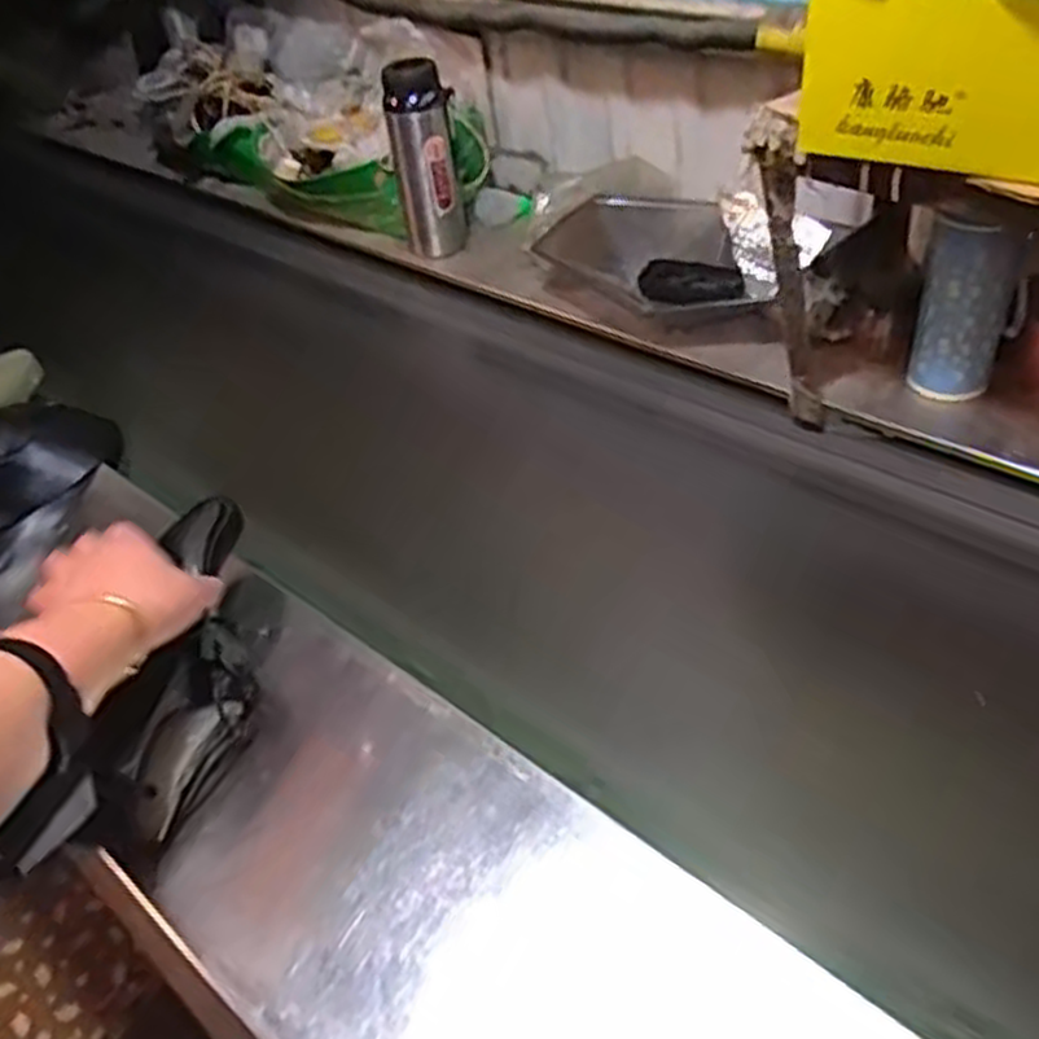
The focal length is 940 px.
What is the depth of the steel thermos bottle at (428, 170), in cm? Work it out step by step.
Opposite edges: (413, 58), (435, 259)
Physical size ≈ 25.3 cm
Size in pixels = √((435 - 413)² + (259 - 58)²) = 202 px
Distance from the camera = focal length × physical size / size in pixels = 940 × 25.3 / 202 = 117.7 cm
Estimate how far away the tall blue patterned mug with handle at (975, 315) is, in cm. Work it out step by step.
Opposite edges: (984, 211), (954, 402)
Physical size ≈ 17.3 cm
Size in pixels = √((984 - 954)² + (402 - 211)²) = 193 px
Distance from the camera = focal length × physical size / size in pixels = 940 × 17.3 / 193 = 84.3 cm
